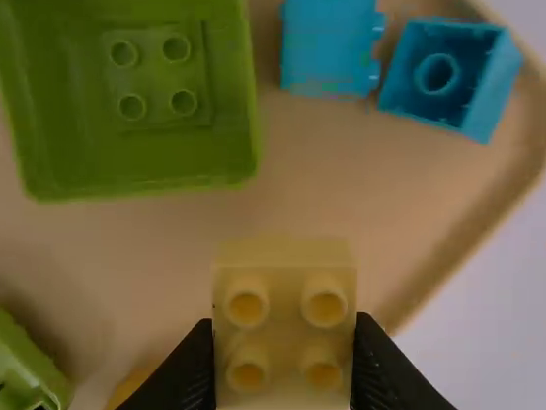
Operator: Can you tell me whether pixel (185, 32) or the pale yellow block at (284, 287) is closer to the camera?
Robot: The pale yellow block at (284, 287).
Operator: Does pixel (74, 88) fall at a range of less than 3 in from the camera? (Y/N)
Robot: N.
Operator: depth from camera for pixel (398, 408)
Robot: ~2 in.
Operator: I want the depth gap: how far behind pixel (32, 124) is pixel (488, 267)?
Robot: ~2 in.
Operator: From the camera, how far is pixel (431, 133)?
Robot: ~6 in.
Operator: Where along the depth axis is pixel (332, 386), counting from the camera?
Robot: ~4 in.
Operator: Could you tell me how far apart the pale yellow block at (284, 287) and pixel (185, 32) really are?
Robot: ~3 in.
